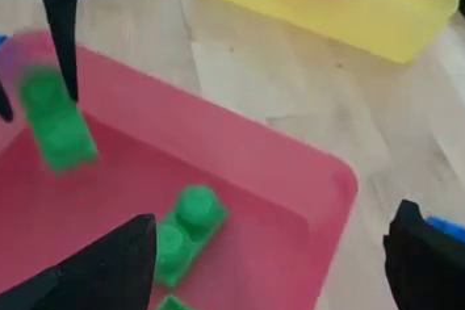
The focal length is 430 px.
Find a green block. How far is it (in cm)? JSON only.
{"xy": [189, 225], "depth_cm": 26.4}
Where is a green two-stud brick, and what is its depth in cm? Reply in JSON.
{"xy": [55, 120], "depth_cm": 27.9}
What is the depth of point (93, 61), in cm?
29.4
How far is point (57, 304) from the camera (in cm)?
6.2
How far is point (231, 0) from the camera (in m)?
0.431
